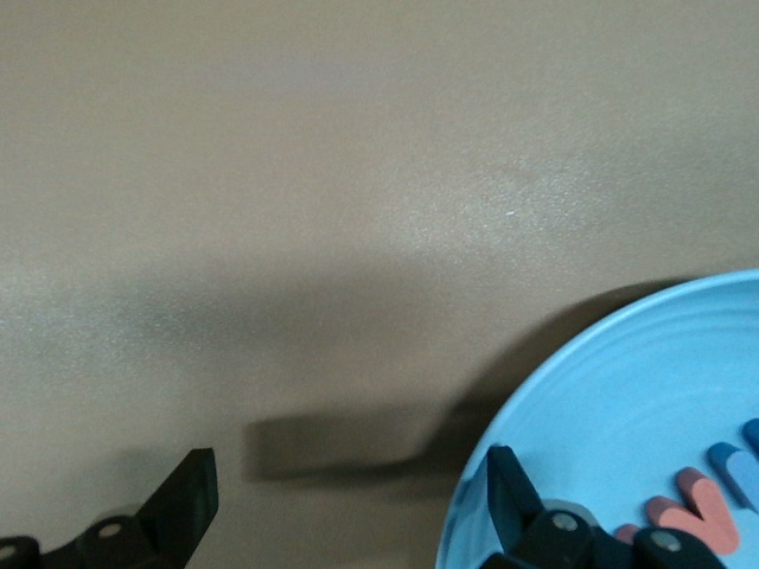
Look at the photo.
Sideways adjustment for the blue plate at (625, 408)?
9.0 cm to the right
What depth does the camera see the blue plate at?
approx. 14.8 cm
